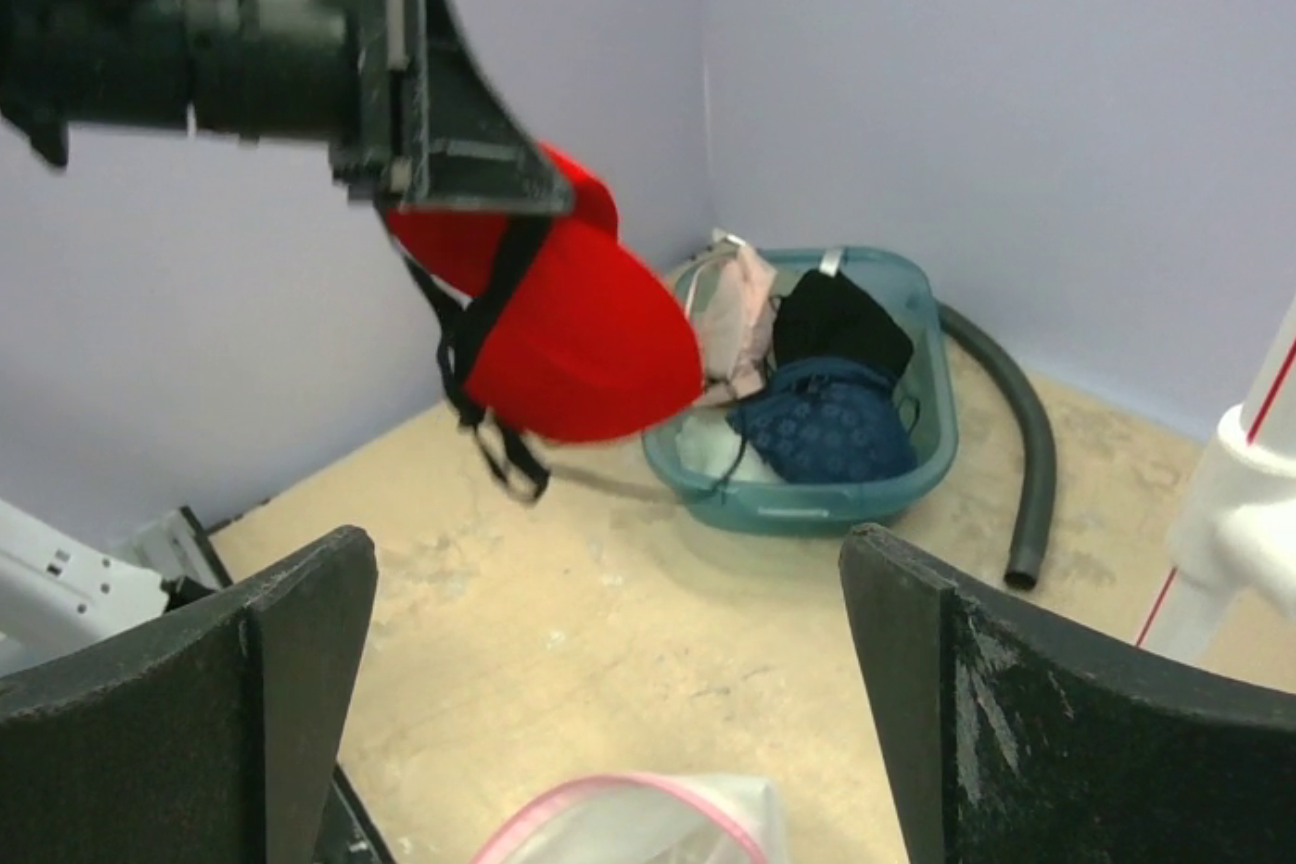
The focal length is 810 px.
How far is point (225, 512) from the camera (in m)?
0.827
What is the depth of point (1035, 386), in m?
0.768
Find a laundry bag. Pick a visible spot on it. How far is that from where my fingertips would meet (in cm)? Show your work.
Where the fingertips would meet: pixel (607, 540), depth ≈ 15.0 cm
Laundry bag: pixel (625, 829), depth ≈ 44.7 cm
Ahead = object depth - fingertip depth = 44.7 - 15.0 = 29.7 cm
Right of the fingertips ≈ 0.7 cm
Down from the fingertips ≈ 19.2 cm
Distance = sqrt(ahead^2 + right^2 + down^2) = sqrt(29.7^2 + 0.7^2 + 19.2^2) = 35.4 cm
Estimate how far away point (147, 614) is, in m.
0.495
